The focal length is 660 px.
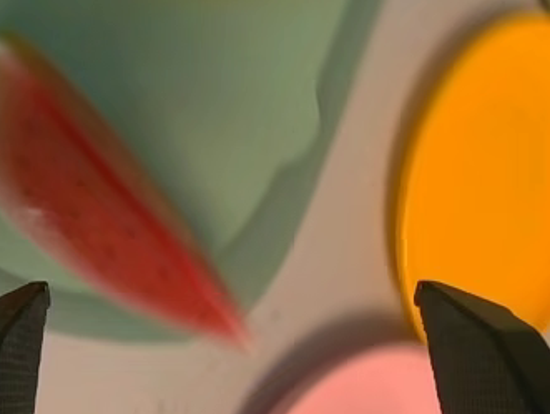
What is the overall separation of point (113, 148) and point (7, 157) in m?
0.040

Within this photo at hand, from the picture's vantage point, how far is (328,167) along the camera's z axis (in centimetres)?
30.8

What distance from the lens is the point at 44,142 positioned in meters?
0.223

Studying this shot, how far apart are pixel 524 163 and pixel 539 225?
0.143 ft

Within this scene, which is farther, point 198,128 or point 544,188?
point 544,188

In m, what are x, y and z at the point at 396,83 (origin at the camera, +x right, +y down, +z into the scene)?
(0.056, -0.058, 0.327)

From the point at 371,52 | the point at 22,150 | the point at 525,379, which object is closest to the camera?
the point at 525,379

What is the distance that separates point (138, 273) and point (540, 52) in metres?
0.239

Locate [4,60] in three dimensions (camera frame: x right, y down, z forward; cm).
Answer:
(-9.0, -4.9, 21.2)

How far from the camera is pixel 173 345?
271 mm

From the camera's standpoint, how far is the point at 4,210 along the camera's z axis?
0.719 ft

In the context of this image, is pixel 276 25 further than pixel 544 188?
No

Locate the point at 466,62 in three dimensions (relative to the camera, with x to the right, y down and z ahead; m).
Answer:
(0.091, -0.069, 0.338)

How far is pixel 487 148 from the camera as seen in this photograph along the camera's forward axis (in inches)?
14.24

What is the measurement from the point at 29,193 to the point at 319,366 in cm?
17.1

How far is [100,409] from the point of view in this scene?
253 millimetres

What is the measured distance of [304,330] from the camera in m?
0.315

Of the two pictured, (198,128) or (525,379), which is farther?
(198,128)

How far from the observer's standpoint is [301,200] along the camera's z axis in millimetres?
302

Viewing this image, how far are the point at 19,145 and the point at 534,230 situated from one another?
0.989 feet

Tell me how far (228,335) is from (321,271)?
0.057 m

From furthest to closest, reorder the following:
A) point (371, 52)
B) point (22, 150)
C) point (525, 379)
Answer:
1. point (371, 52)
2. point (22, 150)
3. point (525, 379)

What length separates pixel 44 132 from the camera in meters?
0.223
